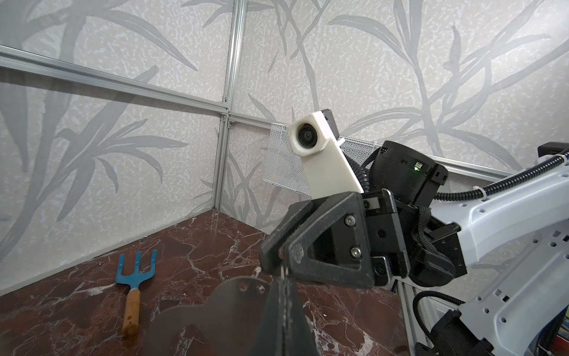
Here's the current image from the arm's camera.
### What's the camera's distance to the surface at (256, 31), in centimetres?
About 72.5 centimetres.

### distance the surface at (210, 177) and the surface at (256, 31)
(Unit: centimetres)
Approximately 55.1 centimetres.

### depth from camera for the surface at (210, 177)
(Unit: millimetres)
Roughly 836 millimetres from the viewpoint.

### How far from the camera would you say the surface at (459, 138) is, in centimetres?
53.1 centimetres or so.

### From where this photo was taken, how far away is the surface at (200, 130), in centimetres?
Roughly 72.8 centimetres.

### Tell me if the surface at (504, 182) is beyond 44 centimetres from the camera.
No.

